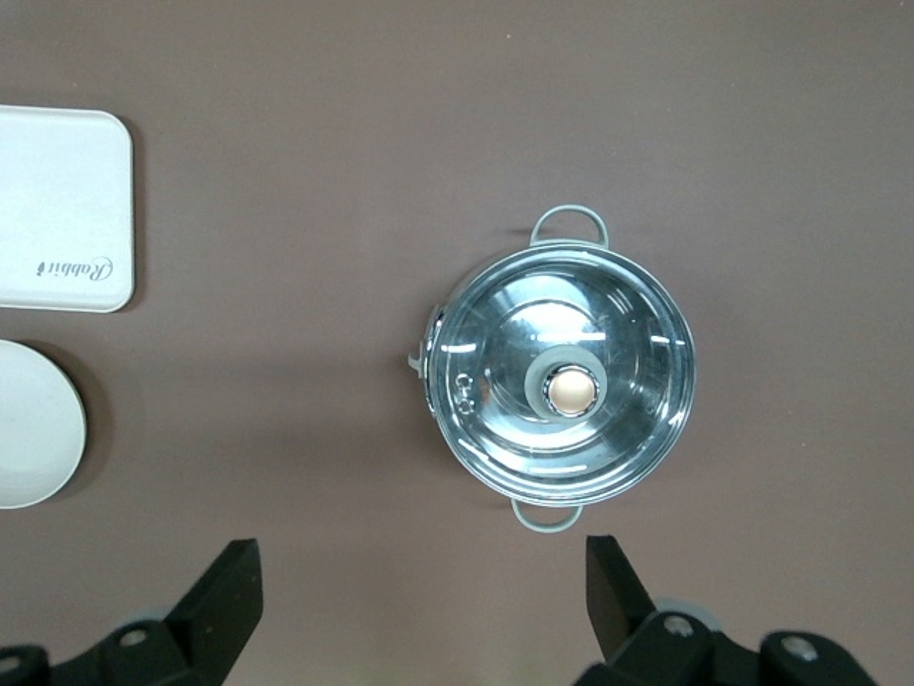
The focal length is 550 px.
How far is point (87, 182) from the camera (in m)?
0.611
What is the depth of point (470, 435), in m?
0.519
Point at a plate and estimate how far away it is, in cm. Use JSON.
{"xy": [43, 418], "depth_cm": 64.4}
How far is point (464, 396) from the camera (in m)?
0.535
